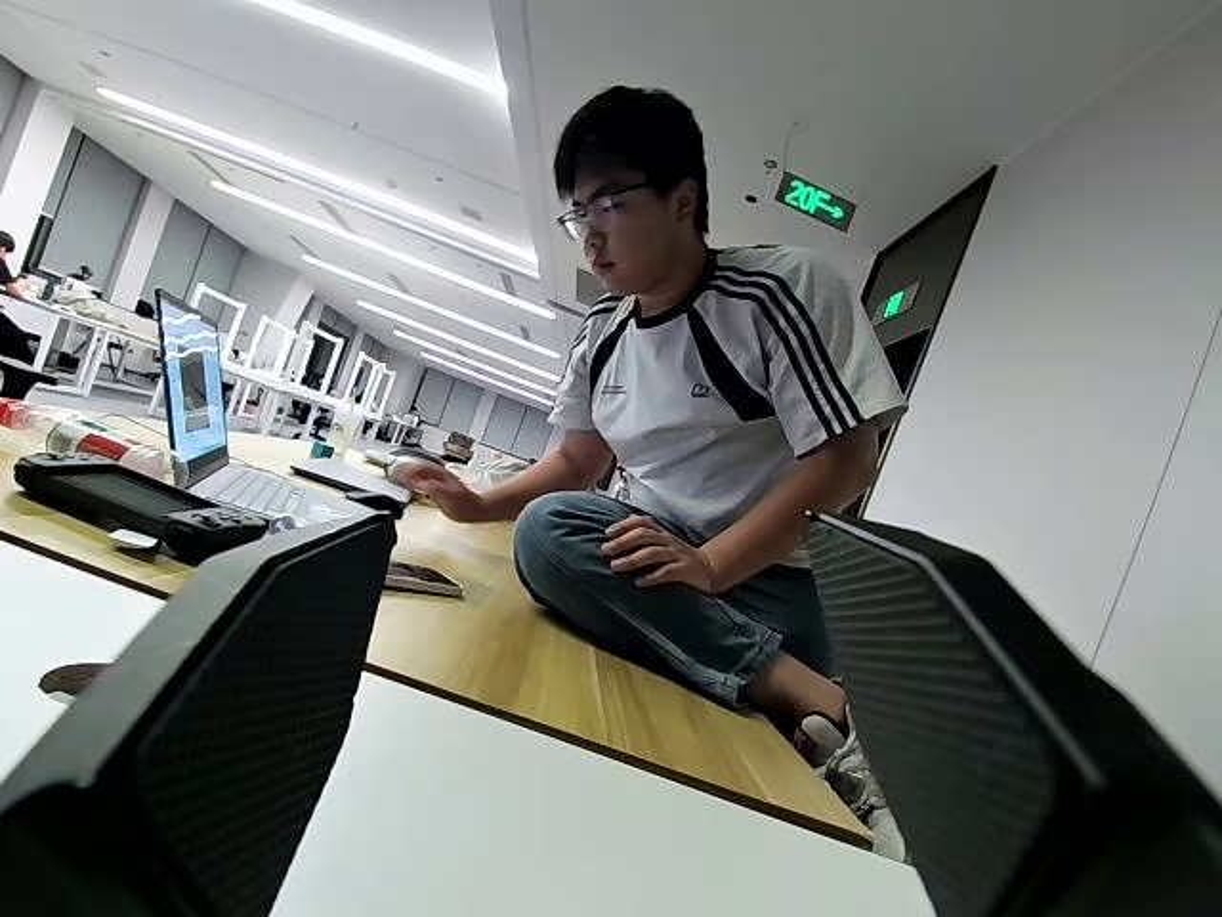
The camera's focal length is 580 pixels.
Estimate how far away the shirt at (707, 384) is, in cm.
85.8
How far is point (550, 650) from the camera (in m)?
0.629
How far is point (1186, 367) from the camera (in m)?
1.232
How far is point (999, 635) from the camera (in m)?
0.060
